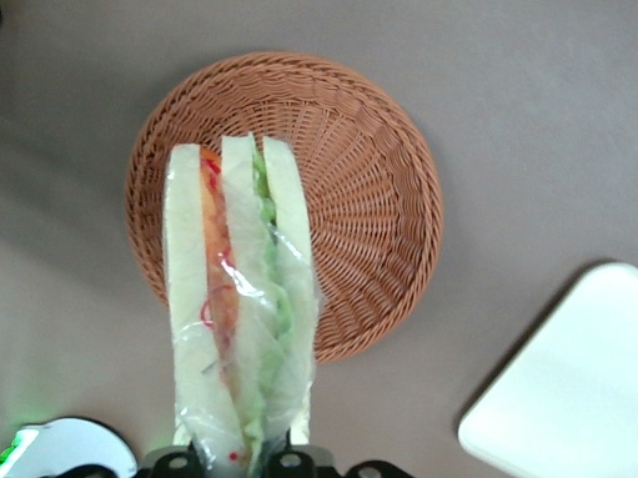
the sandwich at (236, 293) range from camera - 126 mm
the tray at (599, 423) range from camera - 529 mm
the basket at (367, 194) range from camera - 463 mm
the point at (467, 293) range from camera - 499 mm
